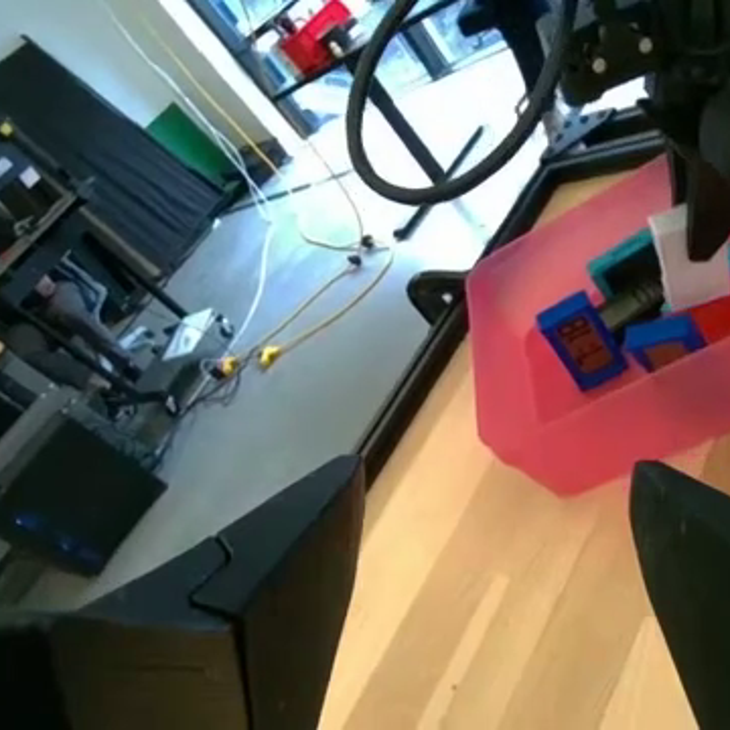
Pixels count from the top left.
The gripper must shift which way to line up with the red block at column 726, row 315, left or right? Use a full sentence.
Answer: Compared with the jaws, the red block at column 726, row 315 is off to the right.
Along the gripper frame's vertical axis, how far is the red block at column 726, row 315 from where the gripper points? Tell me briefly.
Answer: Go 0.043 m down.
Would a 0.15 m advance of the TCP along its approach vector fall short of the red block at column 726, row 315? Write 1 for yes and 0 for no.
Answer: 1
